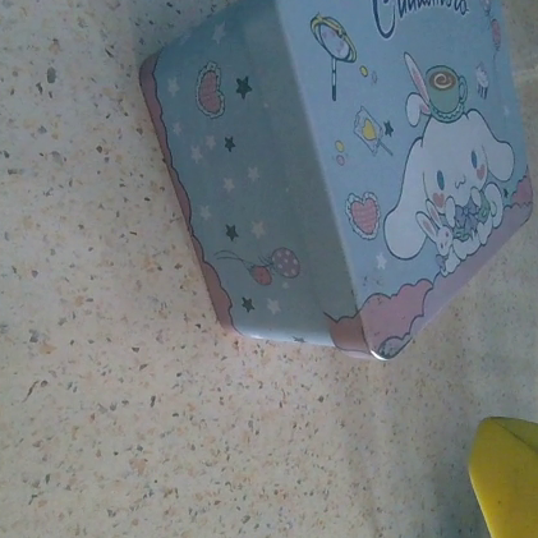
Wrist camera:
Question: Project the fingertip-to-pastel tin at (336, 115) vector onto the approach axis: how long is it? [inches]
Answer: 3.5 inches

Question: Is the pastel tin at (336, 115) located at the right of the gripper, in this picture? True or false?
Answer: true

Question: Up or down relative to the camera picture to get the arm pointing at the pastel tin at (336, 115)?
Answer: up

